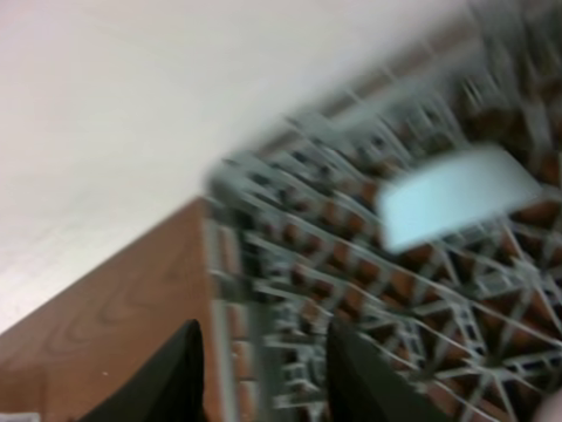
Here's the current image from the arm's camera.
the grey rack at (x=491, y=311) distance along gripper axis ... 18.1cm
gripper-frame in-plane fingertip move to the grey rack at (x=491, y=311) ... Right: 19.6cm and down: 13.7cm
